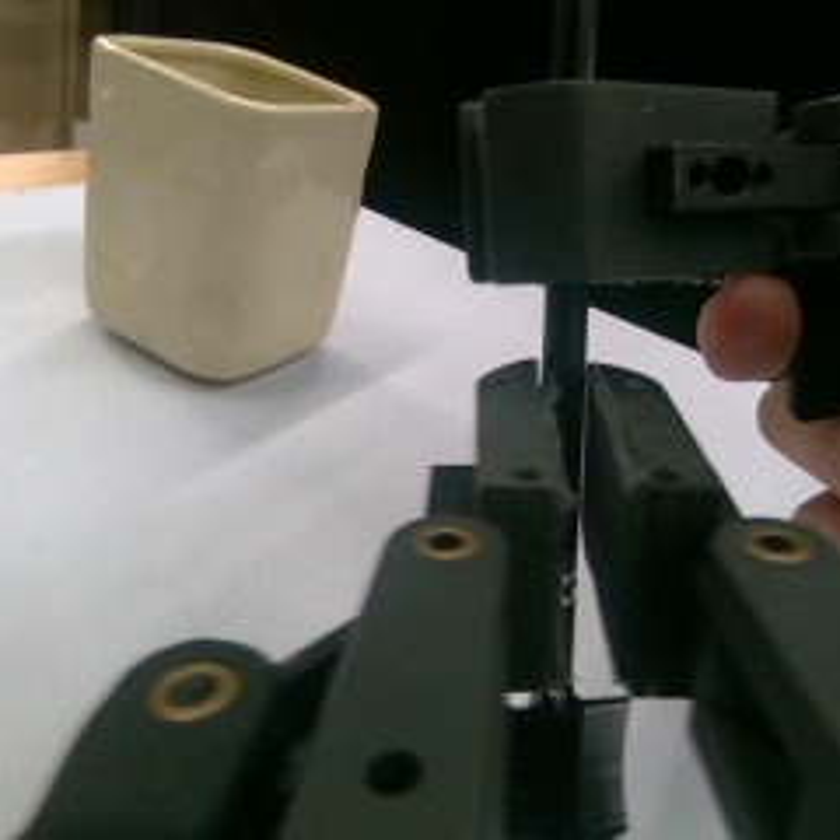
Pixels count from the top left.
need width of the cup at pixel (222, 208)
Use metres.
0.10 m.
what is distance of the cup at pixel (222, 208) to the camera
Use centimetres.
25 cm.
